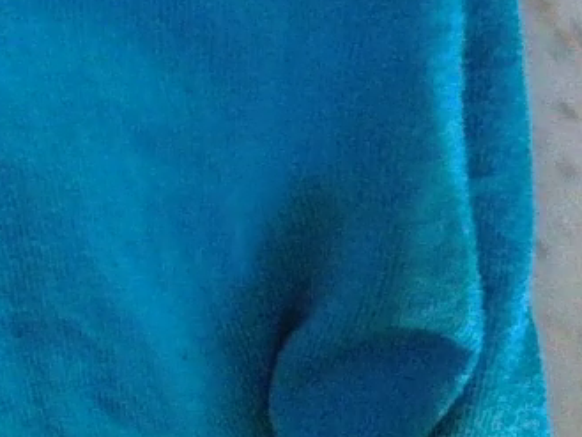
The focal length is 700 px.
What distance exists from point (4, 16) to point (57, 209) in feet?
0.092

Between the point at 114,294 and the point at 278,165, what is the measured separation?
32mm

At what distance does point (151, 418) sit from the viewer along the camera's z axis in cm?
9.9

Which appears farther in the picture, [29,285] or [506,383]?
[29,285]

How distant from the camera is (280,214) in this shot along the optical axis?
3.43 inches

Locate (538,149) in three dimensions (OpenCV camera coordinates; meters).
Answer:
(0.029, -0.008, 0.081)

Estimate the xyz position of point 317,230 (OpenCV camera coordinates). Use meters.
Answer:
(0.003, 0.002, 0.086)

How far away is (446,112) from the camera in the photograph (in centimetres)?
8.0

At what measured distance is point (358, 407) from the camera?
7.9 cm

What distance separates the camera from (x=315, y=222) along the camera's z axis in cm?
8.6

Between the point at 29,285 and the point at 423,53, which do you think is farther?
the point at 29,285

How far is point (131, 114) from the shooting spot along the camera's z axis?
95 millimetres

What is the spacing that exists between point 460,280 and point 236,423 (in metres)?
0.037

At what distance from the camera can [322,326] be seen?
8.4cm

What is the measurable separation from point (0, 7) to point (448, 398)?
8.0 centimetres

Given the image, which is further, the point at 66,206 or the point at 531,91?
the point at 66,206

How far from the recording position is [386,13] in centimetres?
8.1

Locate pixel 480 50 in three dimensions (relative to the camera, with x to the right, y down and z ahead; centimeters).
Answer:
(2.2, -2.0, 8.0)

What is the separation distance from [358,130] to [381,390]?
0.031 metres

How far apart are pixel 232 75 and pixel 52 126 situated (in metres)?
0.028

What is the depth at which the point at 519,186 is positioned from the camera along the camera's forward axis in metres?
0.080
